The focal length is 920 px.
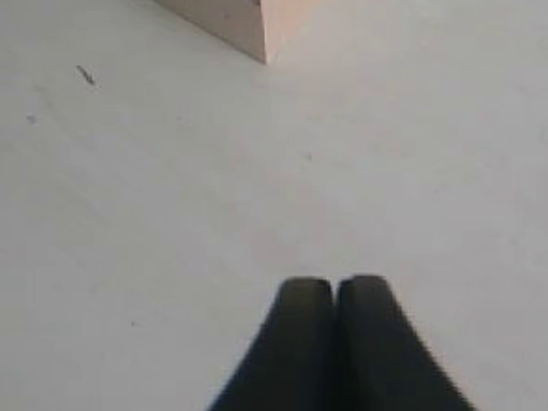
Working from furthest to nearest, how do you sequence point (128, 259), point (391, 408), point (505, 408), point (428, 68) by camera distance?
1. point (428, 68)
2. point (128, 259)
3. point (505, 408)
4. point (391, 408)

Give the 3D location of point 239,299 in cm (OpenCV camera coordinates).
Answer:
(-1.4, 3.8, 39.3)

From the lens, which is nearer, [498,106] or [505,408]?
[505,408]

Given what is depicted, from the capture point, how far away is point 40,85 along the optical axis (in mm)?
441

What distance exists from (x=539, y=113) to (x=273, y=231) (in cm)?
13.6

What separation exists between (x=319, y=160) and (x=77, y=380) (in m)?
0.14

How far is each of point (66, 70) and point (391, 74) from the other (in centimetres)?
15.5

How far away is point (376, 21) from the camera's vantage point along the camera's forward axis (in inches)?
17.62

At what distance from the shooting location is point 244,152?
16.59 inches

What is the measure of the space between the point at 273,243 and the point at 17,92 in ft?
0.47

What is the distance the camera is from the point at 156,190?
0.42m

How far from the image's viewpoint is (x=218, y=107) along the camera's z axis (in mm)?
431

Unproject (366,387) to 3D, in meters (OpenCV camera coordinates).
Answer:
(0.009, 0.017, 0.091)

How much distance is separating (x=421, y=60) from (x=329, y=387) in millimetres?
358

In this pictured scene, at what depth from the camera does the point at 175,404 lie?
378 millimetres

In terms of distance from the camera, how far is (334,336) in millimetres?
102

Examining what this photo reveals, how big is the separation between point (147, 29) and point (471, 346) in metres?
0.21

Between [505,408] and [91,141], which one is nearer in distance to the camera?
[505,408]

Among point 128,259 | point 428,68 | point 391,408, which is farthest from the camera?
point 428,68

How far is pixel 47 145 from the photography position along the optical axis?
1.404 feet

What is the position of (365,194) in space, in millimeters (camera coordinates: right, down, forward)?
(40, -5, 410)

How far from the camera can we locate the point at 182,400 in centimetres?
37.8
